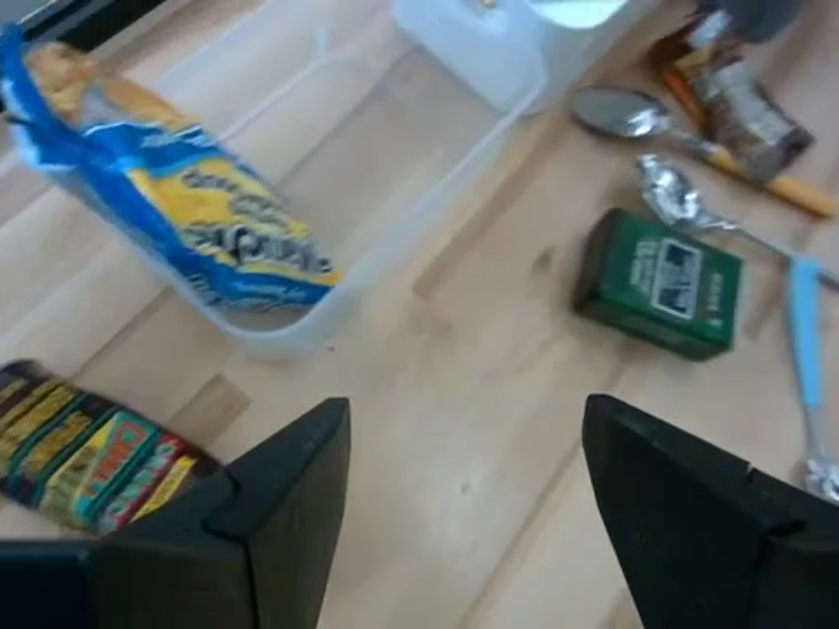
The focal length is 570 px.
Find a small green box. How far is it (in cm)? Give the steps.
Location: (659, 278)
Endpoints: (641, 337), (683, 235)
Apparent size = sqrt((683 - 641)**2 + (337 - 235)**2) = 110 px
Physical size ~ 6.1 cm
Depth = focal length * physical size / apparent size = 570 * 6.1 / 110 = 31.6 cm
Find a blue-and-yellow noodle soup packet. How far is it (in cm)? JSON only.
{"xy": [126, 151], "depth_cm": 17.8}
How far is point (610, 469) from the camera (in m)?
0.09
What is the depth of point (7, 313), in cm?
27.1
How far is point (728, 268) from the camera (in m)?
0.31
